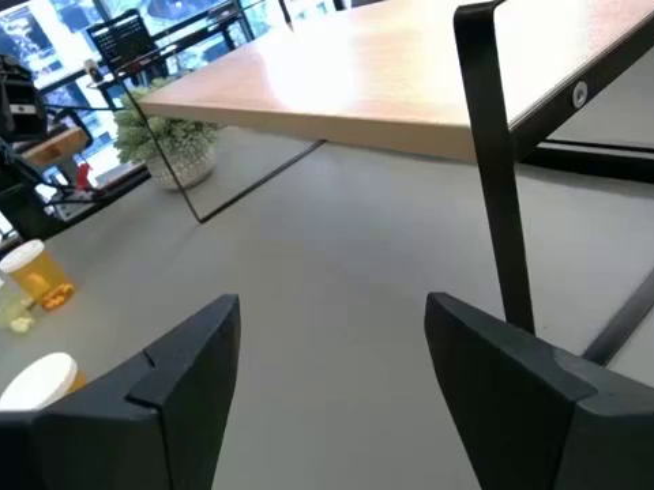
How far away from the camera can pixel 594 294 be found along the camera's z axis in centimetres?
25.1

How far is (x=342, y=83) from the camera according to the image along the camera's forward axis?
0.694ft

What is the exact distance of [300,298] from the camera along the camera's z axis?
1.102 feet

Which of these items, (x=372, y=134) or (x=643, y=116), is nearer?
(x=372, y=134)

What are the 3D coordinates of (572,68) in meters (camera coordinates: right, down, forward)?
(0.078, -0.056, 0.145)

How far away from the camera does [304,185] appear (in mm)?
494

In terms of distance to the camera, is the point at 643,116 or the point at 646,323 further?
the point at 643,116

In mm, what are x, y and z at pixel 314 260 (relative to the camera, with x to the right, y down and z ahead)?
(-11, 13, 371)

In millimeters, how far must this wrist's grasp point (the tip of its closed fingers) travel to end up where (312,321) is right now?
204

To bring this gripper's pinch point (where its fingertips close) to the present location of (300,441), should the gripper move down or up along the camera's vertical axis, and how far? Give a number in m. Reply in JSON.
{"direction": "down", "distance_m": 0.087}

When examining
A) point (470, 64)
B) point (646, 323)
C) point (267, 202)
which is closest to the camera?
point (470, 64)

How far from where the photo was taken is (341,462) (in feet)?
0.720

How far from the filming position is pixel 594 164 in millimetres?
343

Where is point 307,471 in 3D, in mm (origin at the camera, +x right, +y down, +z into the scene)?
(-10, 113, 221)

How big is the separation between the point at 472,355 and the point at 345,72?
17.6 centimetres

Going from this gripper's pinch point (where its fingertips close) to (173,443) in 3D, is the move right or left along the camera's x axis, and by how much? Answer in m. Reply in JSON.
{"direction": "left", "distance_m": 0.026}

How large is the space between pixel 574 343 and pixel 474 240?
10.8cm

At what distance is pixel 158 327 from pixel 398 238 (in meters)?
0.214

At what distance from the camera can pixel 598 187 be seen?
324 mm

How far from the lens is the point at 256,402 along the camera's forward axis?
0.881ft

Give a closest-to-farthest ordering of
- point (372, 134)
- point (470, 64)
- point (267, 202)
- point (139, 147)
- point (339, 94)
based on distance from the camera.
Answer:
point (470, 64)
point (372, 134)
point (339, 94)
point (267, 202)
point (139, 147)

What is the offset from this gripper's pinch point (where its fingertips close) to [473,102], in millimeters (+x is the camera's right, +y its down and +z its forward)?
(34, -55, 8)

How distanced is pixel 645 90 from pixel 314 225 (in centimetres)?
31.9

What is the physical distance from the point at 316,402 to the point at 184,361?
0.649ft

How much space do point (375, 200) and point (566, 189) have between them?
0.154m

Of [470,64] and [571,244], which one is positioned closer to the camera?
[470,64]

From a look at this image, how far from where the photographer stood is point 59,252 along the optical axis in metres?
0.594
